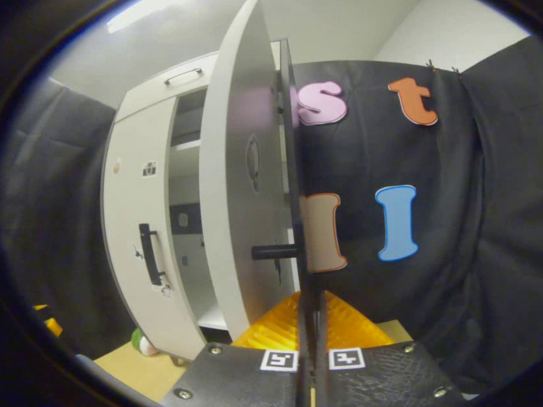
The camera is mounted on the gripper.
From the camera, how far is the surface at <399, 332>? 52.3cm.
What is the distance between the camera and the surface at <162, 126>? 37.5cm.
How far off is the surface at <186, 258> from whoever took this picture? 64.5cm.
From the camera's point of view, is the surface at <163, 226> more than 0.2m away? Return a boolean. True
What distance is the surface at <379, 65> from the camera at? 56.0cm.
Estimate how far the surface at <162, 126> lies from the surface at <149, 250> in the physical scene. 28.7cm.
